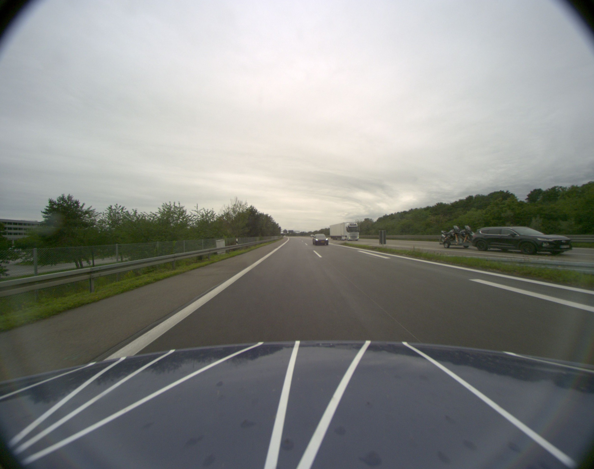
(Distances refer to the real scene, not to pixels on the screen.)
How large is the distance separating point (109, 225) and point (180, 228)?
2657 centimetres

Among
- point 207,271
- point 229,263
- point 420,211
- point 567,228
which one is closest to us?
point 207,271

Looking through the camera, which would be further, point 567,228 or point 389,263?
point 567,228

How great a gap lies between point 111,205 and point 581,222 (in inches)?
2396

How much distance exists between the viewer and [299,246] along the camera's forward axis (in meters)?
28.8

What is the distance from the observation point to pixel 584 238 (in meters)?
16.6

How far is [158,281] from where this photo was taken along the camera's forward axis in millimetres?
7958

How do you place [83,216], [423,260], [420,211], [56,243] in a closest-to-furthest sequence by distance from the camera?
1. [423,260]
2. [56,243]
3. [83,216]
4. [420,211]

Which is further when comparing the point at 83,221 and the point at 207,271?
the point at 83,221

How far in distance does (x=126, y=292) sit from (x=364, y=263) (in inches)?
404

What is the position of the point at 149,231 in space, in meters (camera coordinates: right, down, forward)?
(-15.08, -0.57, 21.15)

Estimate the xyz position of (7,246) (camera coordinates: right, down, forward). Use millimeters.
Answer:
(-37578, 1227, 26953)

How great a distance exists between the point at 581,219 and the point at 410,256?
17242 millimetres

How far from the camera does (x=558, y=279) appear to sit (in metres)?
5.90

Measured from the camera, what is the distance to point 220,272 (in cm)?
988

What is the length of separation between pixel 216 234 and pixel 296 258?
96.4 ft

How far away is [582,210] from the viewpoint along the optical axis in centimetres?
1854

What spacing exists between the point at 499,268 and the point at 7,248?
4897 centimetres

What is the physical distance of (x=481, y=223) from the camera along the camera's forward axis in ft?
86.0

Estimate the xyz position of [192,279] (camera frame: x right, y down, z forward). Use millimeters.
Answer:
(-4338, 1732, 8582)

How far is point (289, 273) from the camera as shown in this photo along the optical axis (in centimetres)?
912

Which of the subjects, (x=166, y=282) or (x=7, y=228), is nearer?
(x=166, y=282)

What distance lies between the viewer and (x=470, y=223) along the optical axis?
29.0 meters
